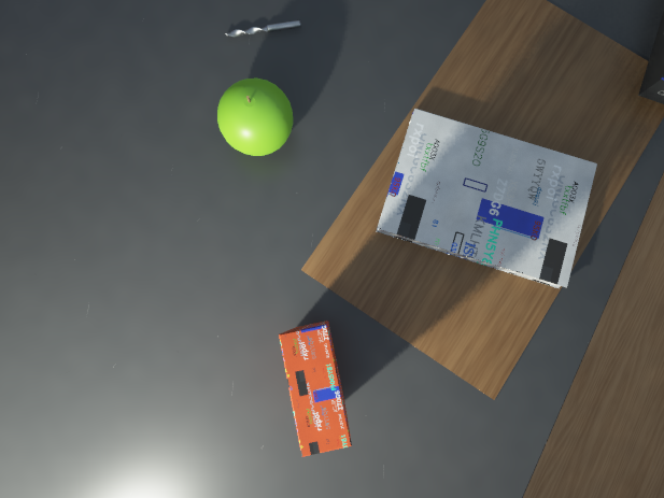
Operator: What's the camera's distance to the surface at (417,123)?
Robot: Depth: 51.0 centimeters.
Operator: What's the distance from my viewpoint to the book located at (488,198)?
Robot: The book located at (488,198) sits about 49.7 centimeters away.
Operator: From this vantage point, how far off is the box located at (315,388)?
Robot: 32.5 centimeters or so.
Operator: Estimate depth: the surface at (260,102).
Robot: The camera is 45.5 centimeters from the surface at (260,102).
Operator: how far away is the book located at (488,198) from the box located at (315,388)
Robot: It's about 30.0 centimeters.
